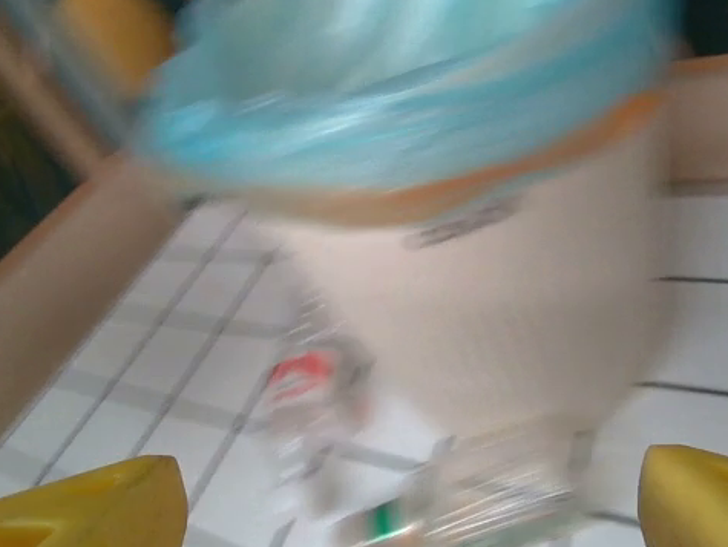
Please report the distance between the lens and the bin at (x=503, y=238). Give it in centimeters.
26.7 centimeters, roughly.
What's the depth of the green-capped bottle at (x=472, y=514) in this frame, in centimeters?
Maybe 41.0 centimeters.
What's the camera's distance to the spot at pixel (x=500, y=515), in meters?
It's roughly 0.401 meters from the lens.
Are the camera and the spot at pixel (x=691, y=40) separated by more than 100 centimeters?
no
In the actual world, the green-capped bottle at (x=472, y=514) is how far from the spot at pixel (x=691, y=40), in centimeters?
About 39.9 centimeters apart.
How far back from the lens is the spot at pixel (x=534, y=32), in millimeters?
About 210 millimeters.
